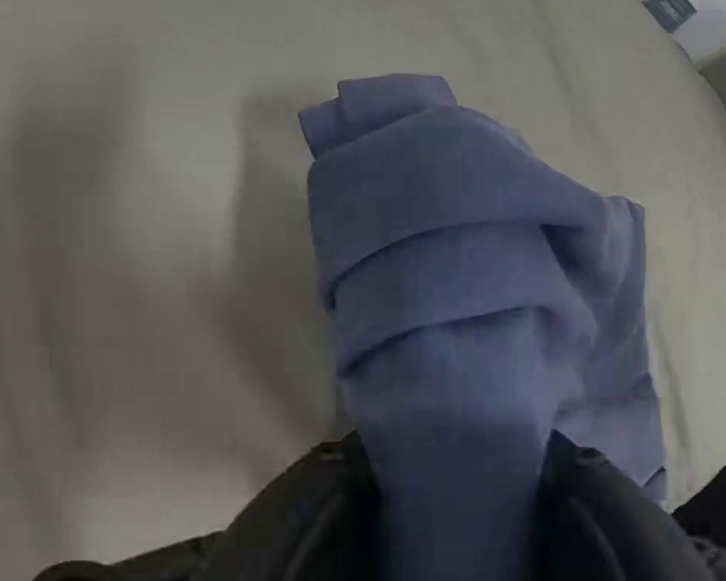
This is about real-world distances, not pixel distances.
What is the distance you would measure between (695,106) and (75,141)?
1.110 meters

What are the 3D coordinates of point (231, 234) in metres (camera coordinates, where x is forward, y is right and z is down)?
(0.146, -0.045, -0.018)

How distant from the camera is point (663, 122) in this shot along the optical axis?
0.511 meters

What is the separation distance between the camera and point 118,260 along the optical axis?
12.4cm

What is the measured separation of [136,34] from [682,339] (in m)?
0.465

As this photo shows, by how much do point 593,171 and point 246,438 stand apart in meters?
0.318

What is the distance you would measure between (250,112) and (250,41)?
36 mm

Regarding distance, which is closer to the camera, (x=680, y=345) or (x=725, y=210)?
(x=680, y=345)

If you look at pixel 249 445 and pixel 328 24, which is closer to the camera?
pixel 249 445

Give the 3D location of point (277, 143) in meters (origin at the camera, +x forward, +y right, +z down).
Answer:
(0.162, -0.034, -0.054)

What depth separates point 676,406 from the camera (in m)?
0.304

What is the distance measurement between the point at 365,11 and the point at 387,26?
0.015m

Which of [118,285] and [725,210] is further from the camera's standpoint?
[725,210]

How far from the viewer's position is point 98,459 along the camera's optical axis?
0.109 metres

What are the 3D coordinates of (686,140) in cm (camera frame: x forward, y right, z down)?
(57.7, 53.6, -25.0)

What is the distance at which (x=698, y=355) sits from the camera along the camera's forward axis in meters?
0.363

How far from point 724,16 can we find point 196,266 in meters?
1.718

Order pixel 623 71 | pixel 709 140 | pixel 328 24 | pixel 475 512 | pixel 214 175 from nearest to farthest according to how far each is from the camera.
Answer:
pixel 475 512 < pixel 214 175 < pixel 328 24 < pixel 623 71 < pixel 709 140

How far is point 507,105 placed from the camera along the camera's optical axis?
26.2 centimetres

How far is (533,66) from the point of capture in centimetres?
30.2

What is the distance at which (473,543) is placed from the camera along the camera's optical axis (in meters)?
0.082

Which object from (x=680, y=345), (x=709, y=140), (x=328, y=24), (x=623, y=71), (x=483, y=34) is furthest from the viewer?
(x=709, y=140)

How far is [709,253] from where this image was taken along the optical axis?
0.479 m
